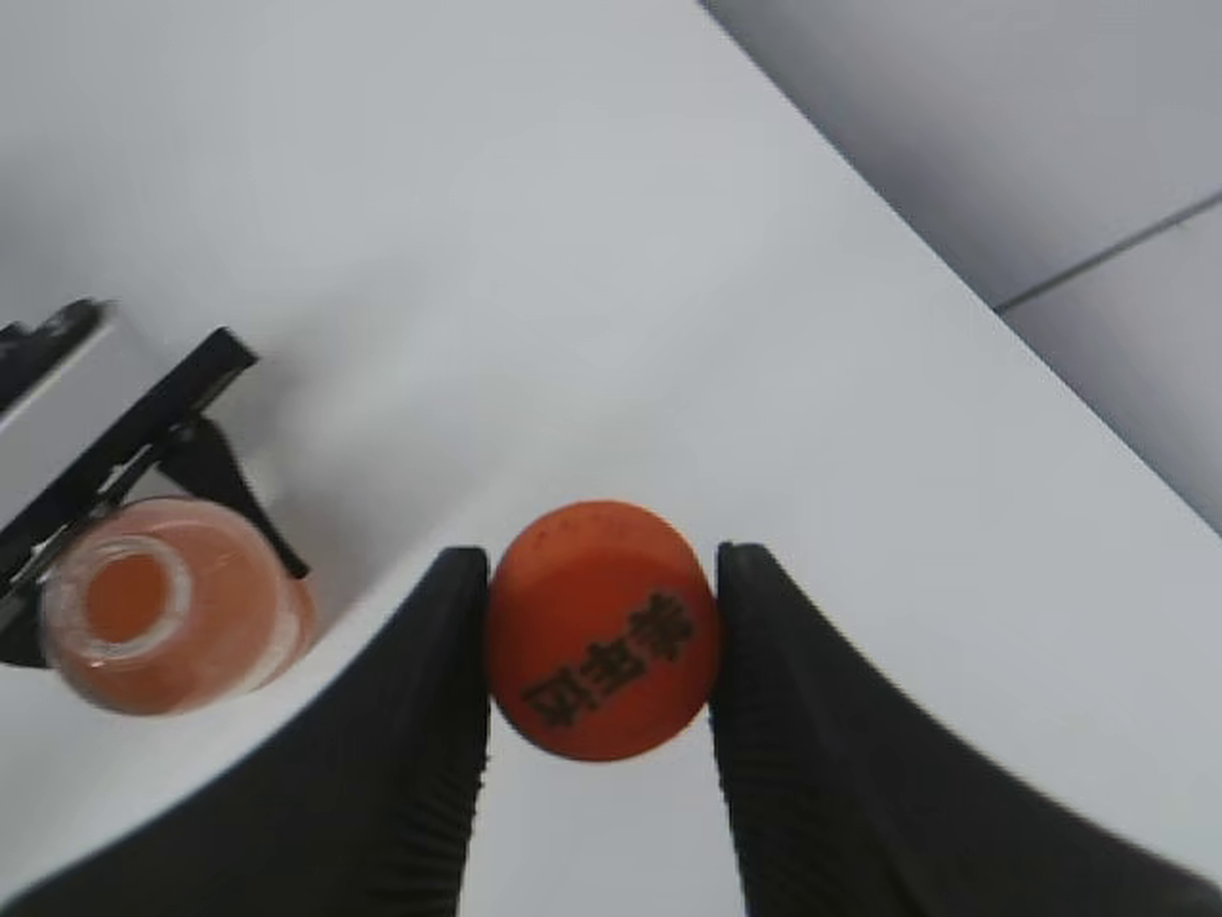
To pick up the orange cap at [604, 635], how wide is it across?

About 1.1 inches

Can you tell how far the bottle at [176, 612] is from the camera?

About 8.5 inches

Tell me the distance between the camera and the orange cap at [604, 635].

About 4.2 inches

